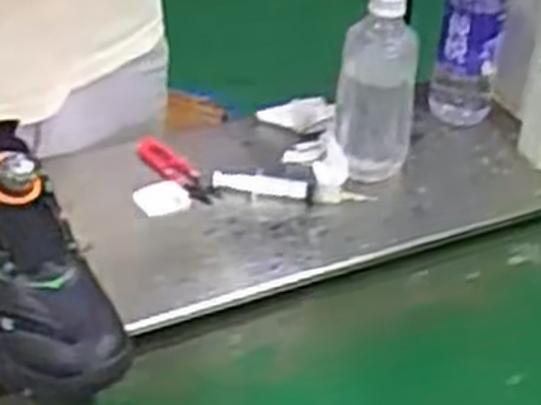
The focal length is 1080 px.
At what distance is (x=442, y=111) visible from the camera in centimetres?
107.3

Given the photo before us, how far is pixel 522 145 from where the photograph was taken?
1.017m

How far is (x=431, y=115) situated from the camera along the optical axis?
108.2 cm

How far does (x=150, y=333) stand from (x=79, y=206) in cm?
15.0

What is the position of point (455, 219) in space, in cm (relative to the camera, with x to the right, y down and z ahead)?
(16.7, 1.5, 95.9)

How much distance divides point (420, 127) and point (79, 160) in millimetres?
328

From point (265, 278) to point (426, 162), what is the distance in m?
0.211

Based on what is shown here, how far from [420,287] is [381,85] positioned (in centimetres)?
17.6

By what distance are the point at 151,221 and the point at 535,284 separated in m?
0.333

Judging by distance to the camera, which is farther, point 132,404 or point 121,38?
point 121,38

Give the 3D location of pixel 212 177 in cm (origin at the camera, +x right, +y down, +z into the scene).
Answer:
(-5.0, -2.2, 95.1)

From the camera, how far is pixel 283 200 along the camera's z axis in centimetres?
93.7

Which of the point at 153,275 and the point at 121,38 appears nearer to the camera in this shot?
the point at 153,275

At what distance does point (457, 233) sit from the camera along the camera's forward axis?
94.1 cm

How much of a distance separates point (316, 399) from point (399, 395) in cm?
6.1

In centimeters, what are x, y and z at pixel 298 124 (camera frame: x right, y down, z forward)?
(2.7, -7.3, 101.0)

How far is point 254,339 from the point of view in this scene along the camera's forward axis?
2.888 feet

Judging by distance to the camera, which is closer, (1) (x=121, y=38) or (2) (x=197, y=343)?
(2) (x=197, y=343)

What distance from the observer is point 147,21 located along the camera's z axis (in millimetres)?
1004

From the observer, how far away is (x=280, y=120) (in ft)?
3.329

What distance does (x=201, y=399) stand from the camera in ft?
2.641
